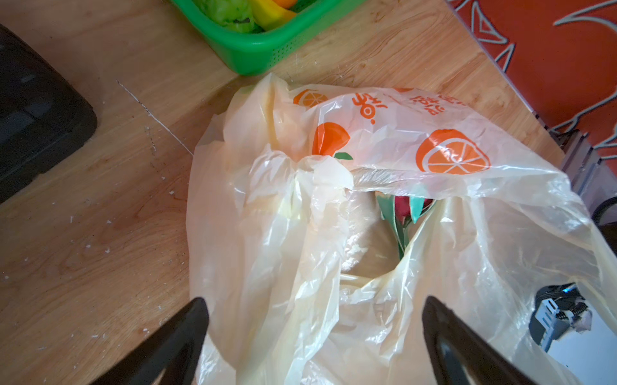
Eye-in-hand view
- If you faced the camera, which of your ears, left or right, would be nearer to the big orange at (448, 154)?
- left
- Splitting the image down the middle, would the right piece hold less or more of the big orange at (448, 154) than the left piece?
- more
